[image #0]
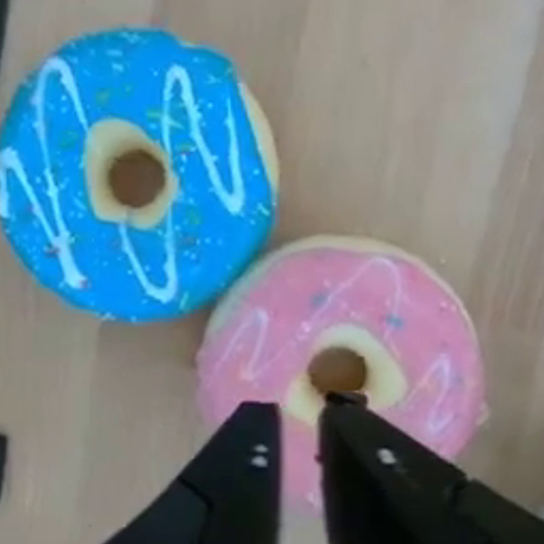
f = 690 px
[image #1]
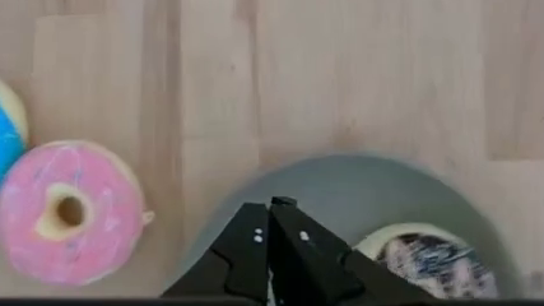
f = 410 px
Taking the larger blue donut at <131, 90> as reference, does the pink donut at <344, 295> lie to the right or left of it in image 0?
Right

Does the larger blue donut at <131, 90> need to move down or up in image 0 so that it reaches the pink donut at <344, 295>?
Down

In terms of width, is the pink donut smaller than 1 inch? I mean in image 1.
No

